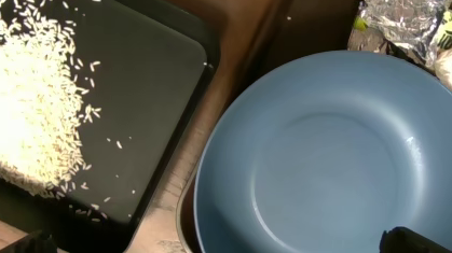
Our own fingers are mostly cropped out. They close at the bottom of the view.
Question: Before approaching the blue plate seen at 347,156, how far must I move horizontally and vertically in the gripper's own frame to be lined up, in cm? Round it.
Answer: right 10, then down 7

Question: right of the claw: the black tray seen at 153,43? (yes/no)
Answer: no

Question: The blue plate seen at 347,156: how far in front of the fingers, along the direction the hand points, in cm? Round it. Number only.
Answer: 17

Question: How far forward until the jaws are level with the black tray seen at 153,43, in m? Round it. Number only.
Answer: 0.20

